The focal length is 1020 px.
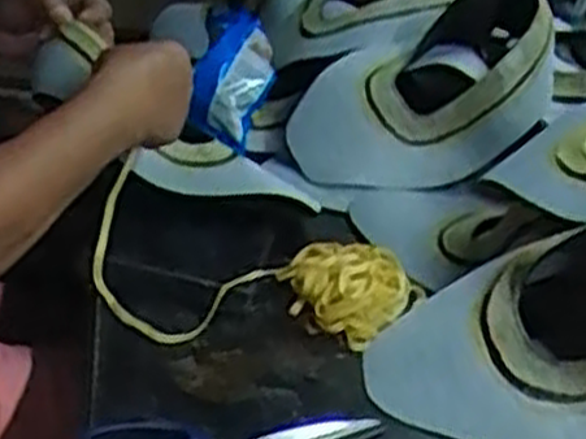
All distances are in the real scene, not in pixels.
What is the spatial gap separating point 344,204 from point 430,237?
74 mm

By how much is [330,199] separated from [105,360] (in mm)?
266

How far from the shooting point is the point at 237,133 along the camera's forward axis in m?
0.904

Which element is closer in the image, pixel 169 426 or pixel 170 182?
pixel 169 426

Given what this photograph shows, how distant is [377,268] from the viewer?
714 millimetres

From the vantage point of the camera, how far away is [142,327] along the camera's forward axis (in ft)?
2.182

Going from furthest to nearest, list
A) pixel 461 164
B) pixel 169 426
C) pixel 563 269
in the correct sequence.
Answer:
pixel 461 164, pixel 563 269, pixel 169 426

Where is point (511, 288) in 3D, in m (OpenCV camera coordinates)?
(0.139, 0.045, 0.675)

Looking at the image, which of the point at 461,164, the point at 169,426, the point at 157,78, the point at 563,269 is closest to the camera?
the point at 169,426

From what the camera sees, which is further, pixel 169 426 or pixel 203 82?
pixel 203 82

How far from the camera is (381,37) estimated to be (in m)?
0.923

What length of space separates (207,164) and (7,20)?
18.6 centimetres

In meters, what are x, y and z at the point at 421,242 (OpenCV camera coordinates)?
(0.101, 0.018, 0.821)

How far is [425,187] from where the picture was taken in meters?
0.878

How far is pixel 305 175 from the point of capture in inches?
34.30

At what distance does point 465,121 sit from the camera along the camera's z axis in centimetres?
86.0

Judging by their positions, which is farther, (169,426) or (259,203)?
(259,203)

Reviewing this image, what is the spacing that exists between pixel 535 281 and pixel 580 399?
0.363ft

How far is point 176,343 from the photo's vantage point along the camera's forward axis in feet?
2.155

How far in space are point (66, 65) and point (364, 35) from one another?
31.8 centimetres

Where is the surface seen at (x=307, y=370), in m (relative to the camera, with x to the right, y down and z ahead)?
(0.009, 0.098, 0.662)

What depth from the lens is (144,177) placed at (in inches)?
28.37

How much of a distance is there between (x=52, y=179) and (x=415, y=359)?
0.846 feet
